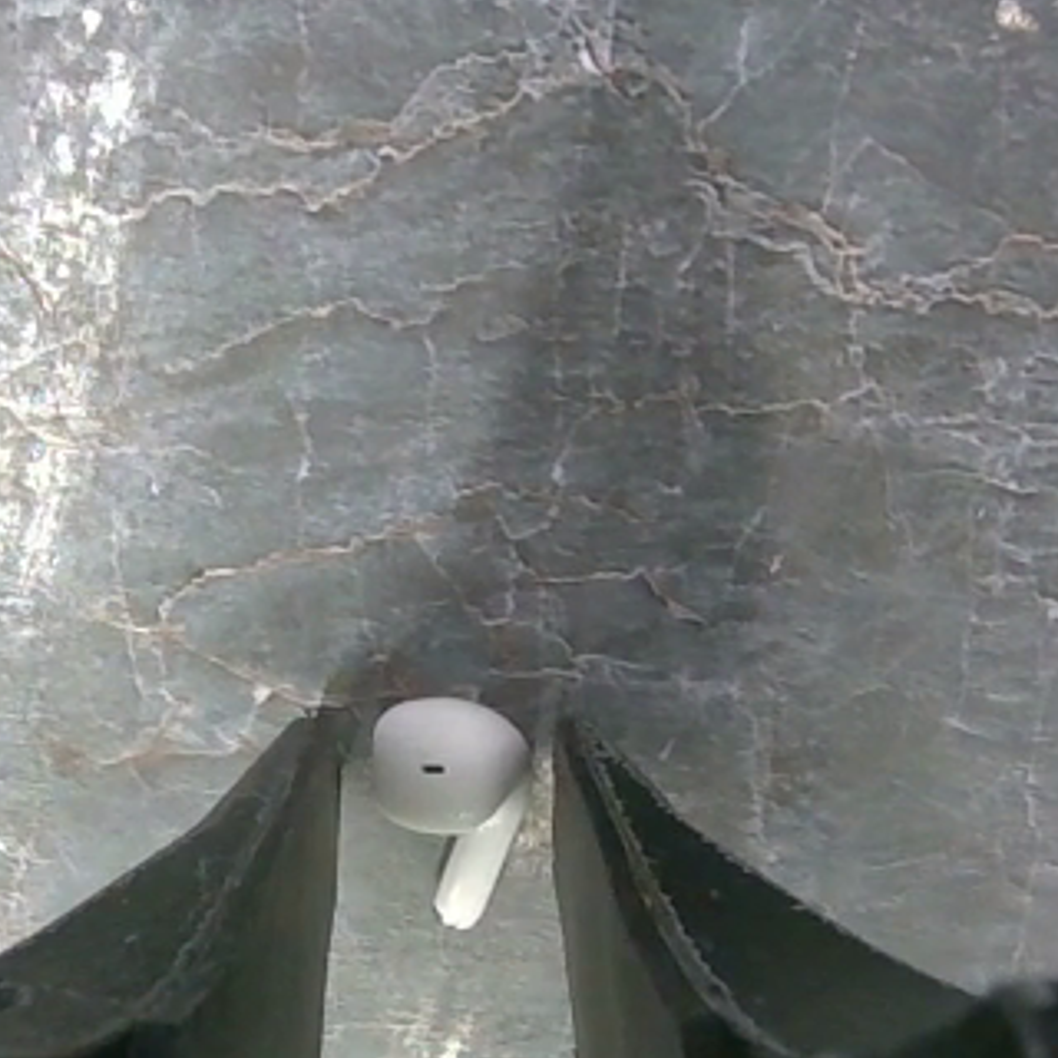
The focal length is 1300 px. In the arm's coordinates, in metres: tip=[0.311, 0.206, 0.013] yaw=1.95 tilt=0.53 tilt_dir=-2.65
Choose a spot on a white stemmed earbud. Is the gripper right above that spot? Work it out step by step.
White stemmed earbud: pixel (451, 758)
Spot straight below the gripper: (447, 751)
Error right in the picture ≈ 0.001 m
Error up in the picture ≈ 0.001 m
Picture right, in the arm's axes = (cos(yaw), sin(yaw)) = (cos(1.95), sin(1.95)) = (-0.370, 0.929)
Picture up, in the arm's axes = (-sin(yaw), cos(yaw)) = (-0.929, -0.370)
Move = error right × picture right + error up × picture up = 0.001 × (-0.370, 0.929) + 0.001 × (-0.929, -0.370) = (-0.001, 0.001) m
Goal = tip + move = (0.311, 0.206) + (-0.001, 0.001) = (0.310, 0.207) m
Length of the move = √((-0.001)² + 0.001²) = 0.001 m
Lined up (within 0.02 m)? 0.001 < 0.02, so yes
